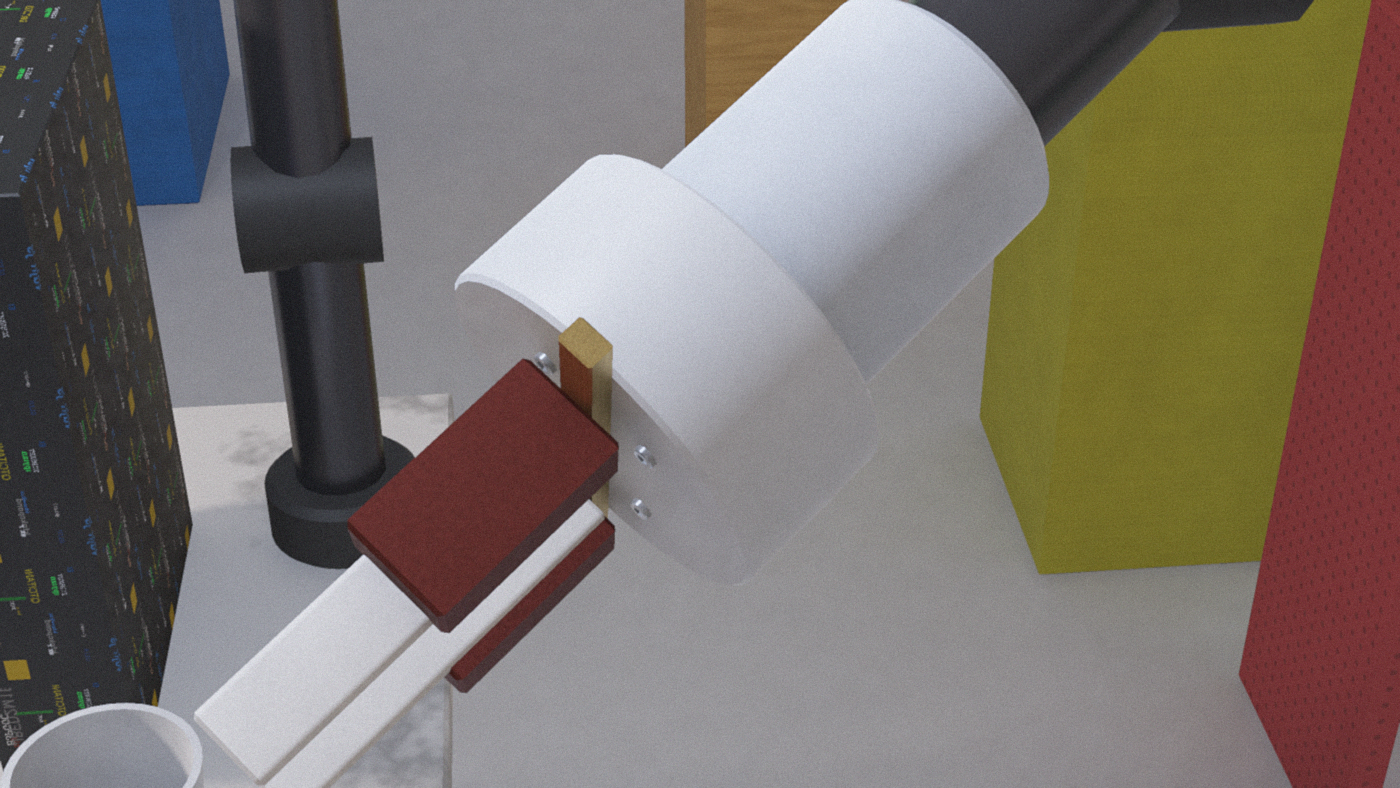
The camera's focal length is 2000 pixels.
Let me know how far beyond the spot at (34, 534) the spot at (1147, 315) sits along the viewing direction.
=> 1.297 meters
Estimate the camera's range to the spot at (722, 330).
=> 0.361 meters
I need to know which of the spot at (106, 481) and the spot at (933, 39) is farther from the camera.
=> the spot at (106, 481)
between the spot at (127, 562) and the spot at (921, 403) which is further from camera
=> the spot at (921, 403)
